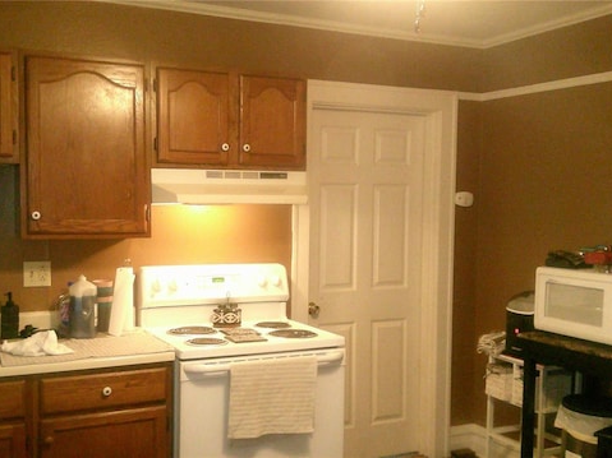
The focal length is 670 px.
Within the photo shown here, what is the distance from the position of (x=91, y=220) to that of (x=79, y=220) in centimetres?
5

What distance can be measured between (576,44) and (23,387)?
10.3 ft

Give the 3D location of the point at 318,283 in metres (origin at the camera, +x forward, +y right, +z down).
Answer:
(3.80, 0.07, 0.31)

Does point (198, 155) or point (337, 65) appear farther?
point (337, 65)

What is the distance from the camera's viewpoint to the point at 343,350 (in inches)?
120

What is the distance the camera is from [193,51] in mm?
3345

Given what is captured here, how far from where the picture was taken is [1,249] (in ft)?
9.81

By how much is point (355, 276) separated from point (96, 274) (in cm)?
149

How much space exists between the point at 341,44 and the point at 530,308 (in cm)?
172

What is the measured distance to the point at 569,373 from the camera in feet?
11.4

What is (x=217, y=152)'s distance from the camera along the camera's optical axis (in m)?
3.12

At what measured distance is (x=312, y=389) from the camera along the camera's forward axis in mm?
2922

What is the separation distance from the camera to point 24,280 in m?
3.04

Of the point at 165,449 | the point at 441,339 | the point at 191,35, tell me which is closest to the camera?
the point at 165,449

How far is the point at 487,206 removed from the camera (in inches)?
162

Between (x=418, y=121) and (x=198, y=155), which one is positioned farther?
(x=418, y=121)

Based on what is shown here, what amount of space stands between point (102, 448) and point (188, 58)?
73.8 inches

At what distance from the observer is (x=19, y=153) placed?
108 inches

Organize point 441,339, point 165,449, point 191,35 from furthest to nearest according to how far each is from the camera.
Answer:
1. point 441,339
2. point 191,35
3. point 165,449

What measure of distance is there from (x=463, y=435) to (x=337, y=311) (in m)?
1.15

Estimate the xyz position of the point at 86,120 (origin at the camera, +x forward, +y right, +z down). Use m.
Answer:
(2.86, -0.95, -0.47)

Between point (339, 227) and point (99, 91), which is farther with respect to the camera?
point (339, 227)

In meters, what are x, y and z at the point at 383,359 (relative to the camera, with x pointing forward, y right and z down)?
(4.02, 0.46, 0.77)
